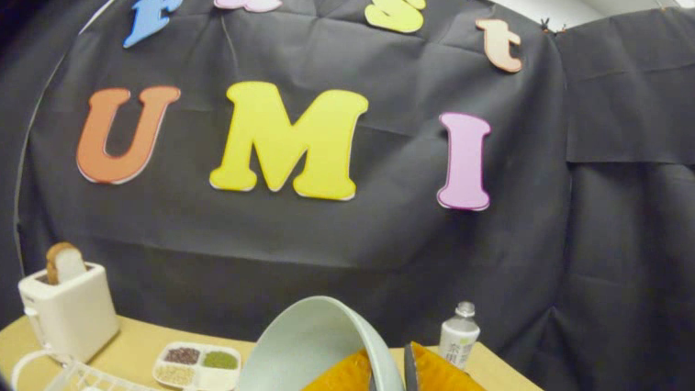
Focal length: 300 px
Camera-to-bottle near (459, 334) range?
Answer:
37.1cm
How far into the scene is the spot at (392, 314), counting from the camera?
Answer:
68.6cm
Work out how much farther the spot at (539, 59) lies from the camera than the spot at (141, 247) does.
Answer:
23.0cm
